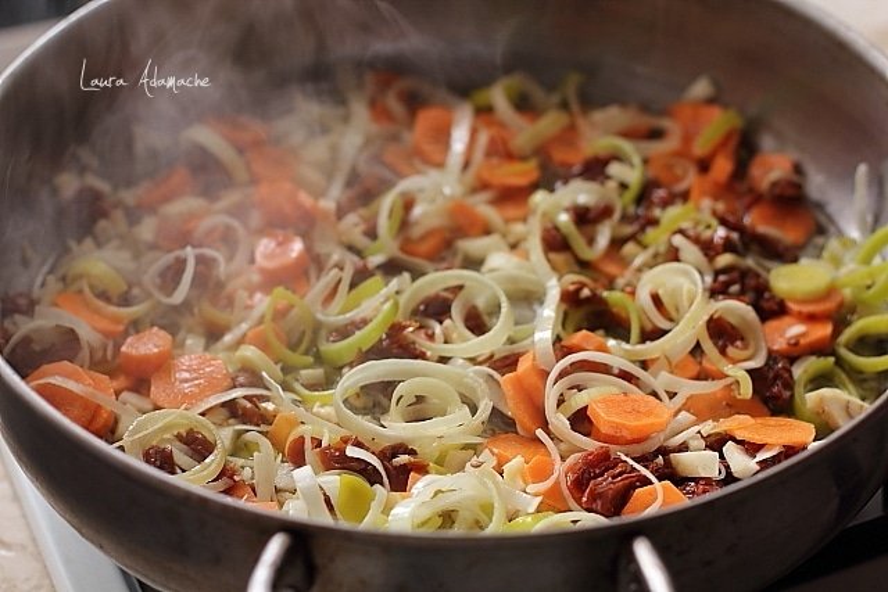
For my depth test, please say which of the orange carrot slice at pixel (774, 431) and the spot at (272, 10) is the farther object. Answer: spot at (272, 10)
For my depth test, please say which of the white onion slice at pixel (407, 375) and the spot at (328, 56) is the farther object. Answer: spot at (328, 56)
How far does the camera sit from the green leek slice at pixel (360, 337) (m)? Just the number. Answer: 0.48
Find the depth of the sliced carrot at pixel (723, 405). Answer in m. Just the number. Answer: 0.47
Along the viewing direction, how far away is the spot at (749, 372) (m)? Just the number. Answer: 0.48
Give me the range from the camera to the spot at (45, 193). Answer in m. Just the number. Answer: 0.51
Distance from the white onion slice at pixel (407, 375) to the orange carrot slice at pixel (774, 431) (m)? Just the number. Answer: 0.10
